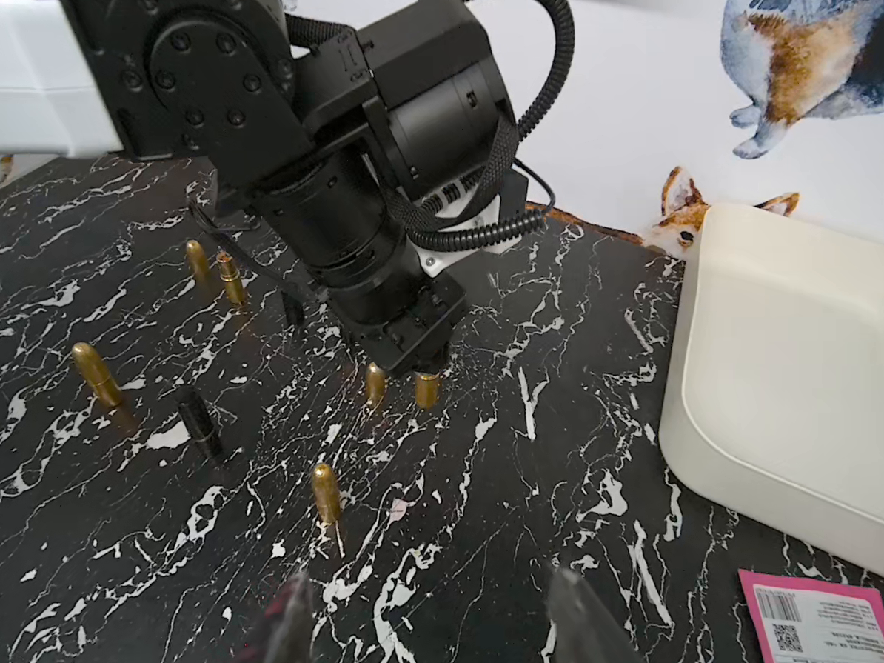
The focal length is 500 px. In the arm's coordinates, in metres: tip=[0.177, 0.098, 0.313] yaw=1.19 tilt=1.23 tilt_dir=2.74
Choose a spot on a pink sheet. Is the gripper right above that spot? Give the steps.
Pink sheet: pixel (839, 661)
Going straight down, the gripper lands: below the picture
Offset right in the picture ≈ 0.307 m
Offset up in the picture ≈ 0.054 m
Picture right, in the arm's axes = (cos(yaw), sin(yaw)) = (cos(1.19), sin(1.19)) = (0.372, 0.928)
Picture up, in the arm's axes = (-sin(yaw), cos(yaw)) = (-0.928, 0.372)
Move = offset right × picture right + offset up × picture up = 0.307 × (0.372, 0.928) + 0.054 × (-0.928, 0.372) = (0.064, 0.305) m
New position = tip + move = (0.177, 0.098) + (0.064, 0.305) = (0.241, 0.403) m
Distance to move = √(0.064² + 0.305²) = 0.312 m
Lined up (within 0.02 m)? 0.312 ≥ 0.02, so no
